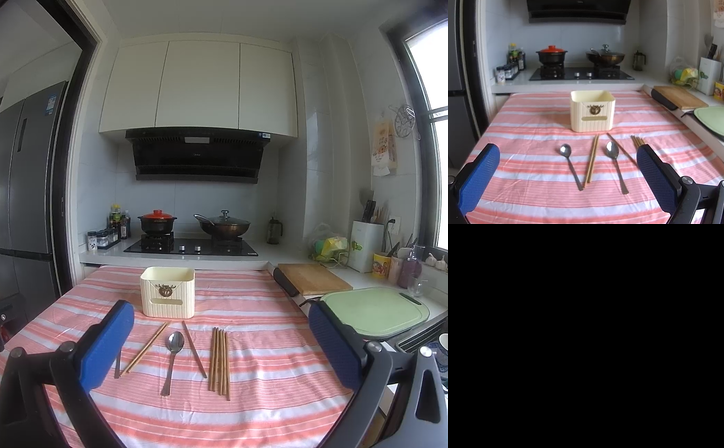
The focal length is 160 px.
The red-lidded pot at x=552, y=54 lies at roughly 112 cm from the camera.
Along the camera's viewing axis, the cream holder box at x=592, y=110 is 58 cm out.
The wok at x=605, y=56 has a depth from the camera of 112 cm.
Of pixel x=553, y=183 and the striped cloth at x=543, y=204, the one farther from the camera is pixel x=553, y=183.
When pixel x=605, y=102 and pixel x=695, y=21 are compared by camera distance, the farther is pixel x=695, y=21.
Between pixel x=621, y=139 and pixel x=543, y=39, the nearer to the camera turns out to be pixel x=621, y=139.
Seen from the camera, pixel x=689, y=124 lies at a depth of 62 cm.
Pixel x=566, y=138 sits 58 cm from the camera.
